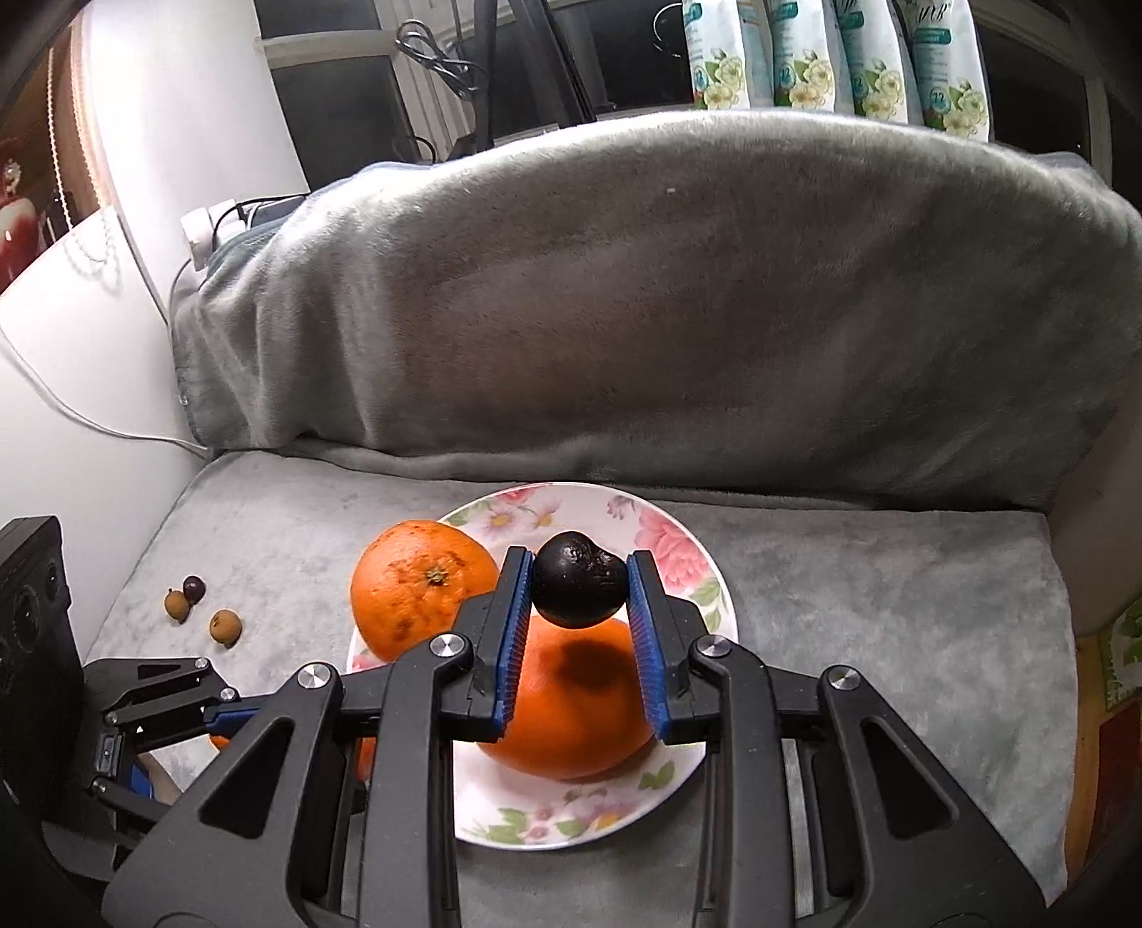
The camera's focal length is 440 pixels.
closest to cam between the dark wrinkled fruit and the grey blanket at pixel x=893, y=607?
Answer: dark wrinkled fruit
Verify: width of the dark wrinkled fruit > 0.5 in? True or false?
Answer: True.
